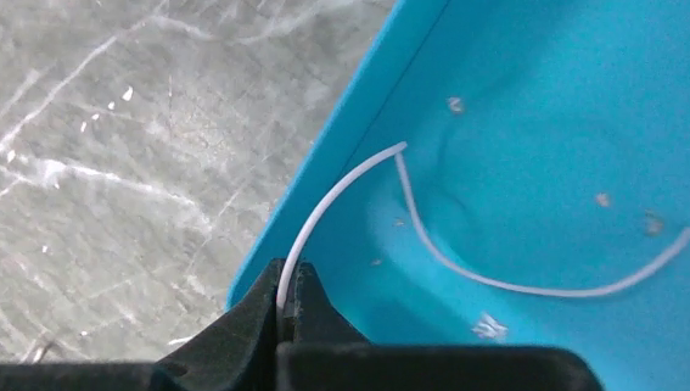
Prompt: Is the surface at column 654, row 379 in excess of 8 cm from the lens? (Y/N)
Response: Y

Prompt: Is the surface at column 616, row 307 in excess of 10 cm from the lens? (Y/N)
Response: Y

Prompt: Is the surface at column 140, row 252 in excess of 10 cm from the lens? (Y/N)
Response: Y

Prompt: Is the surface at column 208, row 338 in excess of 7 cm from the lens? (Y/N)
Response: Y

